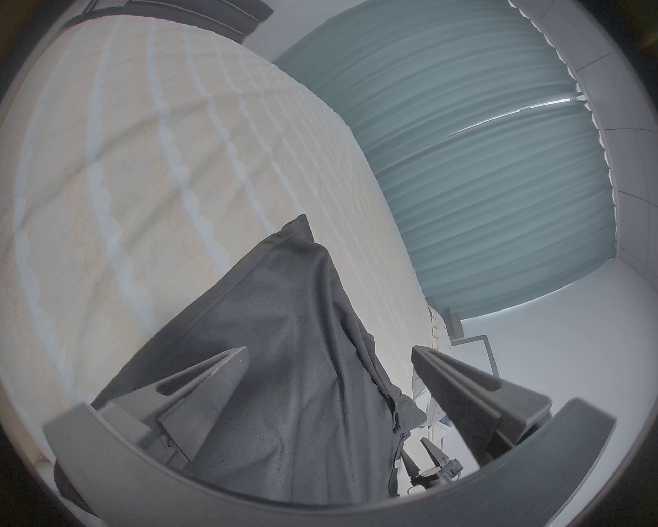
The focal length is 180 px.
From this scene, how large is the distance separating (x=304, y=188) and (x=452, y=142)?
1471 mm

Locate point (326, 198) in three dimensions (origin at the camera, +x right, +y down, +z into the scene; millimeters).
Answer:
(-3, -135, 358)

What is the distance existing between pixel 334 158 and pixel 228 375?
571 mm

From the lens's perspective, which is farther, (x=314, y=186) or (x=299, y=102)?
(x=299, y=102)

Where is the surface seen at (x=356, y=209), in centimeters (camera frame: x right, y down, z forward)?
(8.2, -15.6, 49.9)

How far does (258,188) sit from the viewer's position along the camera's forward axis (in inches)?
8.08

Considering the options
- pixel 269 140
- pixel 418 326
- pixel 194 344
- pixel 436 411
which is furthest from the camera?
pixel 418 326

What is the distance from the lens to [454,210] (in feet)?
4.019

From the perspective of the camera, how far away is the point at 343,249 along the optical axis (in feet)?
1.132

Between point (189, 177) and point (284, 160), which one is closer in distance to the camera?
point (189, 177)

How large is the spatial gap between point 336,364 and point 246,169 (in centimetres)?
27.2

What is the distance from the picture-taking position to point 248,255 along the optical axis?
169 mm

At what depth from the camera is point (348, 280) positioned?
0.323 metres

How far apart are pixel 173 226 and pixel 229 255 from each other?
0.184ft

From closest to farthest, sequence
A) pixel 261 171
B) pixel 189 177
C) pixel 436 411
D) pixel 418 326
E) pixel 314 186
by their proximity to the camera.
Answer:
pixel 189 177 < pixel 261 171 < pixel 314 186 < pixel 436 411 < pixel 418 326

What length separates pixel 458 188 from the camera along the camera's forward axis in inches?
45.18

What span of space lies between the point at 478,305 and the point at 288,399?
6.632ft

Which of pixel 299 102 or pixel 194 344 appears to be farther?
pixel 299 102

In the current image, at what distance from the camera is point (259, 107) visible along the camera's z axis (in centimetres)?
25.2

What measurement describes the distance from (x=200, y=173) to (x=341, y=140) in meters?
0.710

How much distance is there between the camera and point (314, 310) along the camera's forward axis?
215 mm

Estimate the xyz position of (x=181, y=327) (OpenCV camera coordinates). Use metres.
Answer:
(-0.105, 0.046, 0.100)

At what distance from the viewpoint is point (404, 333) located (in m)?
0.537
